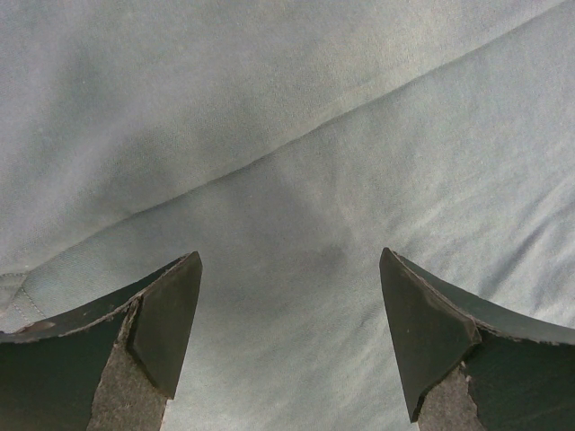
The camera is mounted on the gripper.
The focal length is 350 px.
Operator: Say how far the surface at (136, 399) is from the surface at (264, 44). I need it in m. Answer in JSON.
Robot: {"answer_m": 0.137}
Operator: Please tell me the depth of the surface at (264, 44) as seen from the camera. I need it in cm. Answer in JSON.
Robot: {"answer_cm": 14.9}
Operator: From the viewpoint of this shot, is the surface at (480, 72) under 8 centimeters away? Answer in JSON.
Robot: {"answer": false}
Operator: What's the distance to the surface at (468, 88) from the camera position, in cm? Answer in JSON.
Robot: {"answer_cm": 16.3}
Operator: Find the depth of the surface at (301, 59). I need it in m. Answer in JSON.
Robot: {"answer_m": 0.152}
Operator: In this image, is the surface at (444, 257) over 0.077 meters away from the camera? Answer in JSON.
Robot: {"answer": true}
